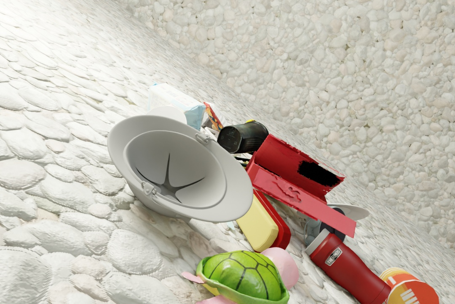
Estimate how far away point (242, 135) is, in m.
1.009
